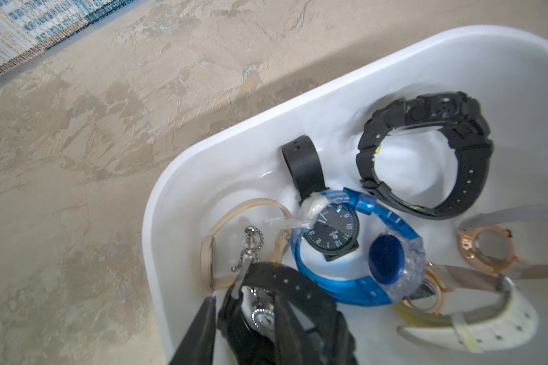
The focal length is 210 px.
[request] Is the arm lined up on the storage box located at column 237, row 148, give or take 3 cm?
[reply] no
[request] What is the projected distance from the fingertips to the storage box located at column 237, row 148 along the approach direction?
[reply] 7.1 cm along the approach axis.
